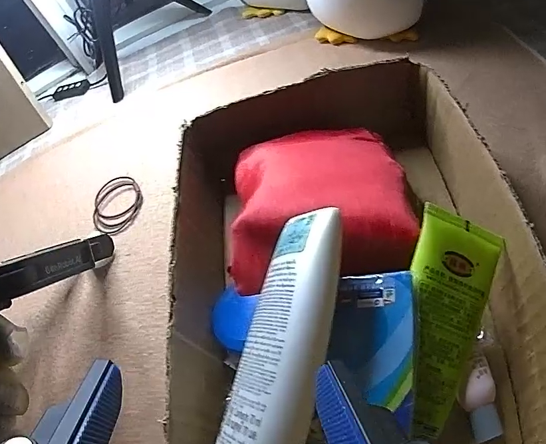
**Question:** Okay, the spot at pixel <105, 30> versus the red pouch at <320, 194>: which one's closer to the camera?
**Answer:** red pouch at <320, 194>

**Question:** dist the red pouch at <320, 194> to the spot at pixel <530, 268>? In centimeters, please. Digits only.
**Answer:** 11.2

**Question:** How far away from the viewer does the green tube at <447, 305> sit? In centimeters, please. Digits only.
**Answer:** 17.1

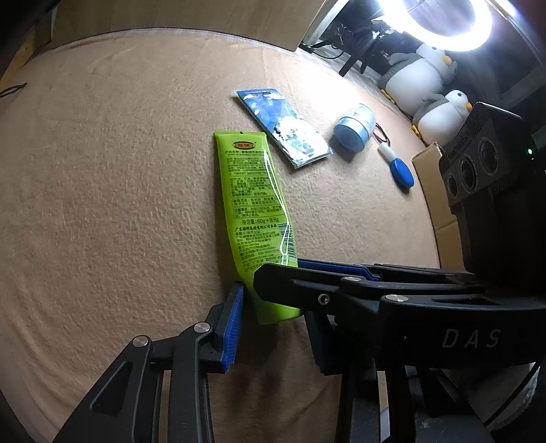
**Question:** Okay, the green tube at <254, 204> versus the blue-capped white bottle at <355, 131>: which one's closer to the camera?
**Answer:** green tube

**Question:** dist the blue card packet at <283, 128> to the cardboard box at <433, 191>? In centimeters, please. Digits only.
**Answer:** 27.1

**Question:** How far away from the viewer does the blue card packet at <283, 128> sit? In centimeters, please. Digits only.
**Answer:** 19.3

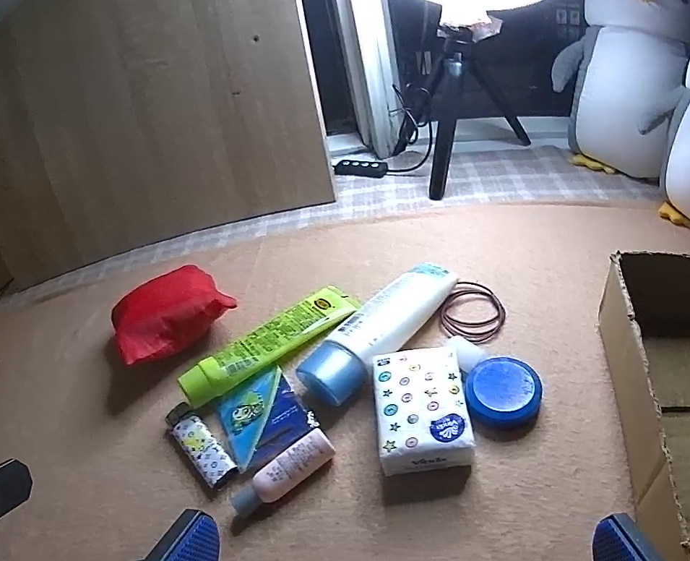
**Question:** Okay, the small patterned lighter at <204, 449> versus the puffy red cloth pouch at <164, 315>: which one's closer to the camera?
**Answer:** small patterned lighter

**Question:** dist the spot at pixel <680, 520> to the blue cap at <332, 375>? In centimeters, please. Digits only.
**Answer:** 21.7

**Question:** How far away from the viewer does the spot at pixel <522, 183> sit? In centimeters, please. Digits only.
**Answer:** 47.7

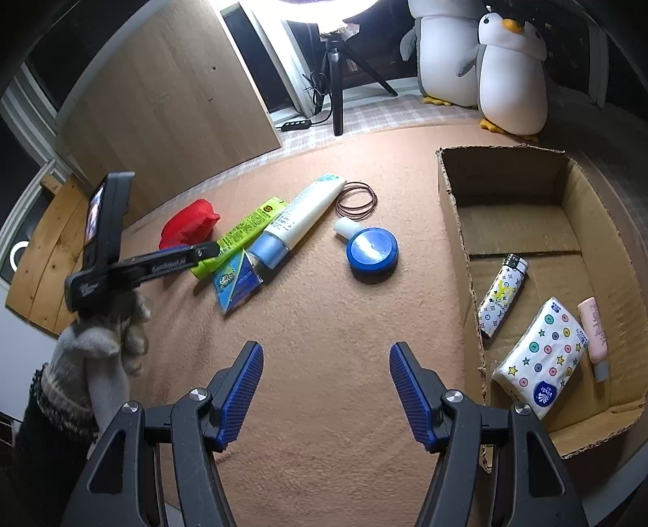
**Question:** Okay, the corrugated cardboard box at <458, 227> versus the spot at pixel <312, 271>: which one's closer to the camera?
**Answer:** corrugated cardboard box at <458, 227>

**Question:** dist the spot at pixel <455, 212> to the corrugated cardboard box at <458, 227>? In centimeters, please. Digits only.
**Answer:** 1.3

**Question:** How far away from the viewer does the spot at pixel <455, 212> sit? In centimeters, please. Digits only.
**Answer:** 16.0

